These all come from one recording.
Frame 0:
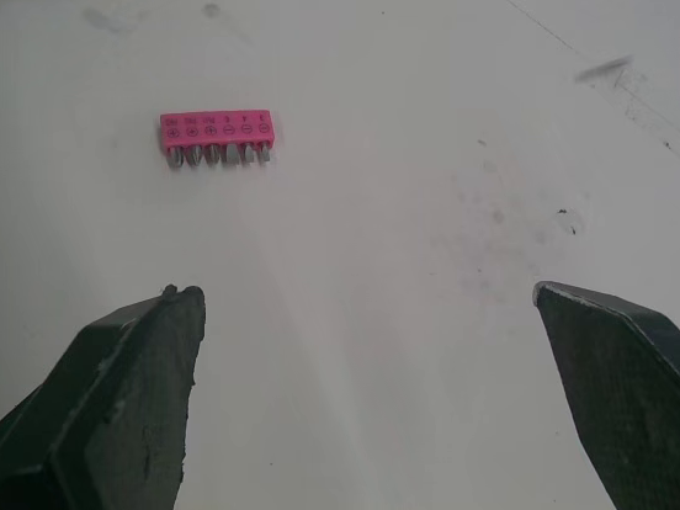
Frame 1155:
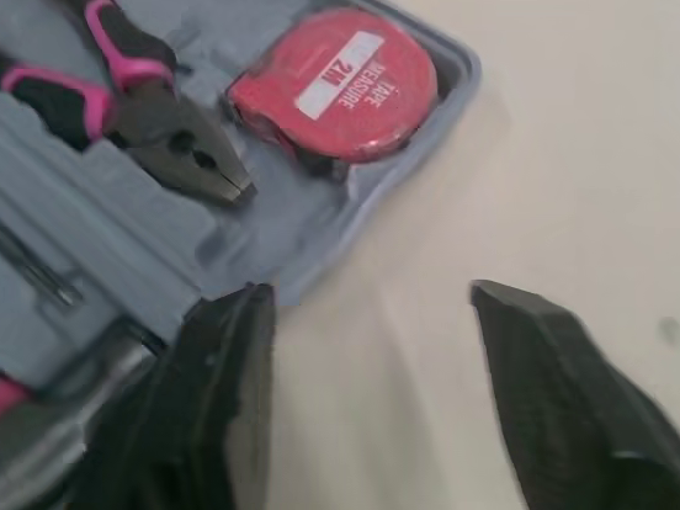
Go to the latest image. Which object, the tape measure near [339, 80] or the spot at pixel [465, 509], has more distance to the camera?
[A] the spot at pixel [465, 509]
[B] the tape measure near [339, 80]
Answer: [B] the tape measure near [339, 80]
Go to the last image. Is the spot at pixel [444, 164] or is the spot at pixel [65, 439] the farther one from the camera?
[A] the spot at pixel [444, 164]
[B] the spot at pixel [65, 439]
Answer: [A] the spot at pixel [444, 164]
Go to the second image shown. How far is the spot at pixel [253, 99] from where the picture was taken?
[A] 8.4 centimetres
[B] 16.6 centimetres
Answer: [B] 16.6 centimetres
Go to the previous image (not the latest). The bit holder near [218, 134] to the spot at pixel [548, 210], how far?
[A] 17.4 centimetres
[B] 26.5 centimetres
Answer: [A] 17.4 centimetres
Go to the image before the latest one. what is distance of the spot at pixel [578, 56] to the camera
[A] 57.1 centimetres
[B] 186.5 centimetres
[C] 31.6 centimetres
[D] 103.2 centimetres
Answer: [C] 31.6 centimetres
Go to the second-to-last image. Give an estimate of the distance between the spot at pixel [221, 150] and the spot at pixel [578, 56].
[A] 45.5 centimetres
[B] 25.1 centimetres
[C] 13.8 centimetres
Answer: [B] 25.1 centimetres
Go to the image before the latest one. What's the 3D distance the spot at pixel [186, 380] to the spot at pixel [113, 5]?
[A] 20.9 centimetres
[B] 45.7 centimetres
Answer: [A] 20.9 centimetres
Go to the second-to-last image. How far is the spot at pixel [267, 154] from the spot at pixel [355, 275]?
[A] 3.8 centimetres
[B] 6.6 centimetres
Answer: [B] 6.6 centimetres
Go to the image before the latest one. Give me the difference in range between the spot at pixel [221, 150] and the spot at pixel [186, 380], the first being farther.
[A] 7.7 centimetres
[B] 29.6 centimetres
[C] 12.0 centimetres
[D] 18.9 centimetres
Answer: [C] 12.0 centimetres
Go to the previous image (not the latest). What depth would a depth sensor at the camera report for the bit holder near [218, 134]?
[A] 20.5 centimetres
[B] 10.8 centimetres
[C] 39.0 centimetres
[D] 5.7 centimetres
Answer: [A] 20.5 centimetres
